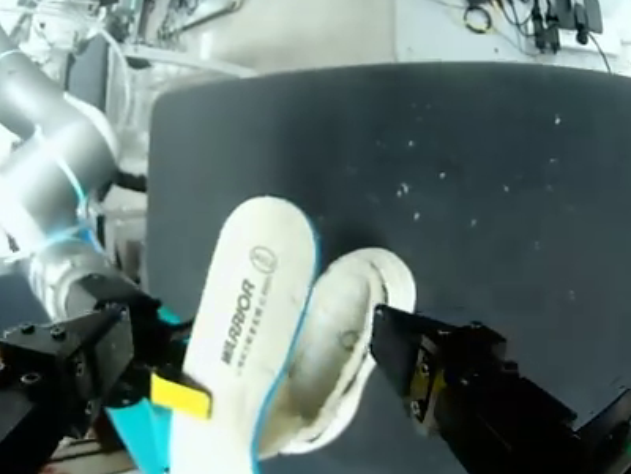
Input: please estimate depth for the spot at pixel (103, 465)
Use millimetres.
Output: 2191
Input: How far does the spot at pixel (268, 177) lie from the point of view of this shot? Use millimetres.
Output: 381
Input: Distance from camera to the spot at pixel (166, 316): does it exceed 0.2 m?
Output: yes
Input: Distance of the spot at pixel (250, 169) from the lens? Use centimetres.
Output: 40.2
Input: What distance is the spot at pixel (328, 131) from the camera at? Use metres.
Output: 0.316
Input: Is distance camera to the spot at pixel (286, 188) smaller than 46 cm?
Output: yes
